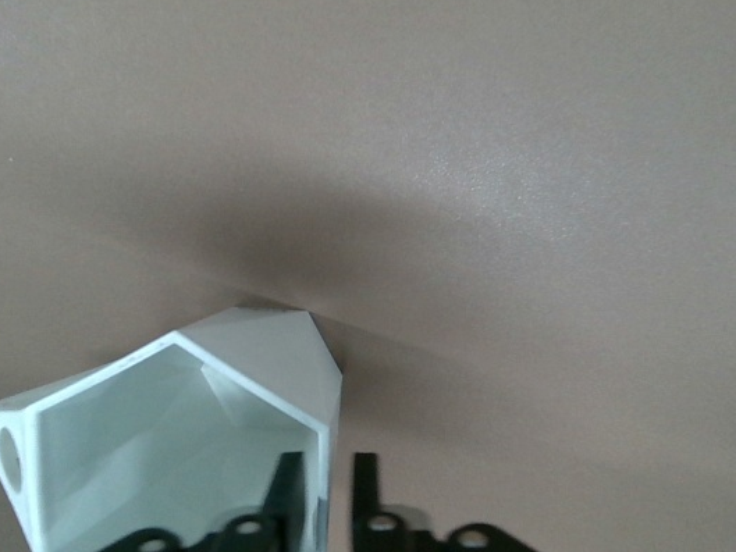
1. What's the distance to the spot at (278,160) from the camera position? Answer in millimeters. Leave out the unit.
221
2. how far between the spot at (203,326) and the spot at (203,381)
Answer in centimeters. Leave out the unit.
7.9
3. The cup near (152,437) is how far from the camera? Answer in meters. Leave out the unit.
0.188
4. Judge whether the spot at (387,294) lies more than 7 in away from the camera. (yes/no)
Yes
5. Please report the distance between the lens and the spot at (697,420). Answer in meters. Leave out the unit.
0.226
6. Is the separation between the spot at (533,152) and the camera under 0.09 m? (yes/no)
No
